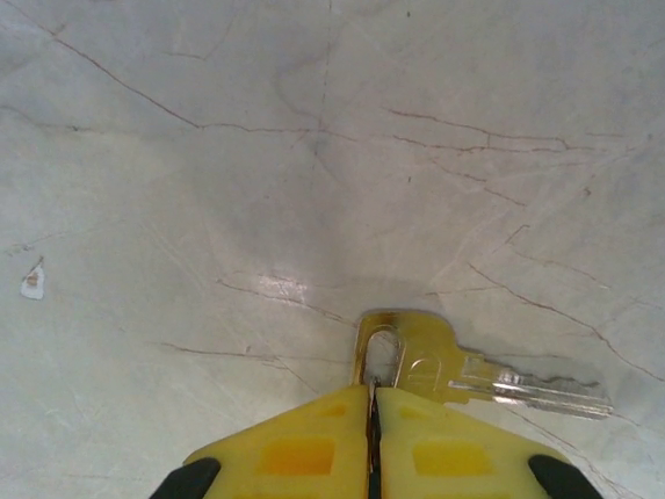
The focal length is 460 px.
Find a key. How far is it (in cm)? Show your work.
Position in the image: (439, 370)
Edge pixels: (357, 339), (607, 397)
Size in the image = sqrt((607 - 357)^2 + (397 - 339)^2) = 257 px
Physical size: about 5.2 cm
Depth = focal length * physical size / size in the image = 460 * 5.2 / 257 = 9.3 cm
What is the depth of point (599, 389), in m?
0.09
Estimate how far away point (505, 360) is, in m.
0.09
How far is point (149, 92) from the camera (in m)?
0.08
